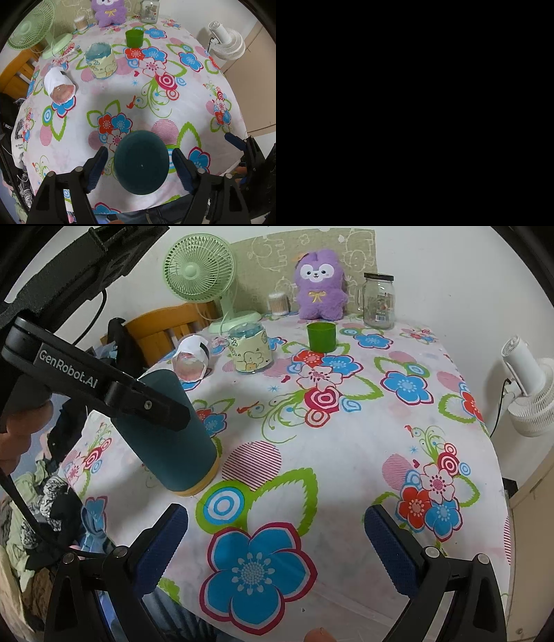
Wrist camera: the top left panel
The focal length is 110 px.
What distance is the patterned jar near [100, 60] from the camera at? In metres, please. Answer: ~0.169 metres
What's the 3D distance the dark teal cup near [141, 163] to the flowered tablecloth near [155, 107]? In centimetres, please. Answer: ~14.5 centimetres
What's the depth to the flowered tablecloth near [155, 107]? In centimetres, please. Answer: ~21.2 centimetres
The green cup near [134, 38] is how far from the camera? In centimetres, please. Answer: ~22.2 centimetres
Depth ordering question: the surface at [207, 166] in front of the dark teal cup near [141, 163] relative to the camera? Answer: no
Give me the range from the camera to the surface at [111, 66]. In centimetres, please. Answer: ~19.9 centimetres
